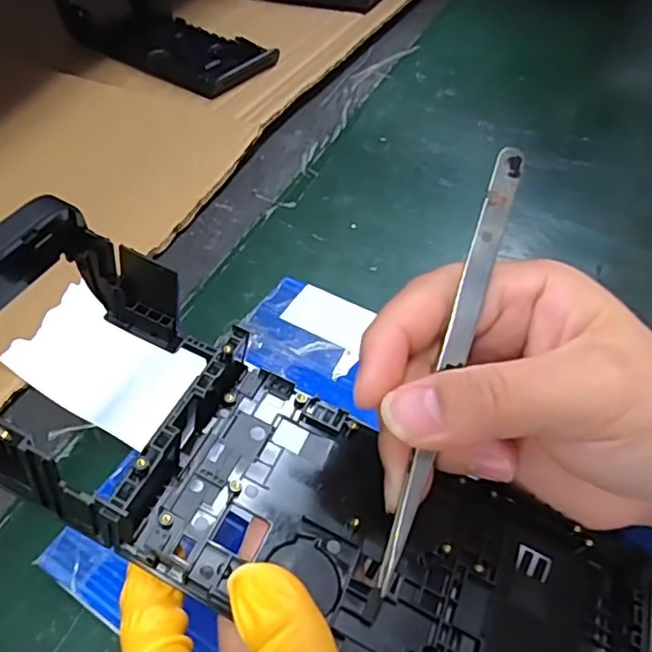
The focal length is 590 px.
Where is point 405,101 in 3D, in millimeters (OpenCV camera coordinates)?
(59, -173, 473)

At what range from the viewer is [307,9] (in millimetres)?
580

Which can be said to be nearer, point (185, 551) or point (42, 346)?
point (185, 551)

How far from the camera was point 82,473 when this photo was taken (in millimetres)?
254

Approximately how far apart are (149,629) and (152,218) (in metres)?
0.265

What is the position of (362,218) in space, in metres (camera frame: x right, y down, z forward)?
(0.021, -0.067, 0.377)

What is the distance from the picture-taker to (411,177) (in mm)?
409

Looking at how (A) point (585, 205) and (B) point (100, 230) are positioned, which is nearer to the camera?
(B) point (100, 230)

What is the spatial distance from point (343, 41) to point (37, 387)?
15.34 inches

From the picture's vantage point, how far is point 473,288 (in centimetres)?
18.0

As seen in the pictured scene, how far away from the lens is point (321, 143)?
1.416 feet

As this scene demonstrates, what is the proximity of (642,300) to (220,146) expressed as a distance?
27.2 cm

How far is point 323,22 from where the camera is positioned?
56.4 cm

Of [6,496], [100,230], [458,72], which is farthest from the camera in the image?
[458,72]

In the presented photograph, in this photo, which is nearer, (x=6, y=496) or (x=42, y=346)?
(x=6, y=496)

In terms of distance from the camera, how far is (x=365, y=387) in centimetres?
16.3

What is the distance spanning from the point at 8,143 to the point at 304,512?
378 millimetres

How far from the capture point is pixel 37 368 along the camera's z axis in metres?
0.283

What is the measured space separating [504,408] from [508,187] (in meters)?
0.071

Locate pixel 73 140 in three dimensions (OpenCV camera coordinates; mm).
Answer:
(-182, -133, 410)

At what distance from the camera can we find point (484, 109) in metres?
0.479

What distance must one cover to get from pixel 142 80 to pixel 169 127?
0.328 ft

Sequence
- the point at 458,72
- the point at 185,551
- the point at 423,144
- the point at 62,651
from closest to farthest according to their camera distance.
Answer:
1. the point at 185,551
2. the point at 62,651
3. the point at 423,144
4. the point at 458,72
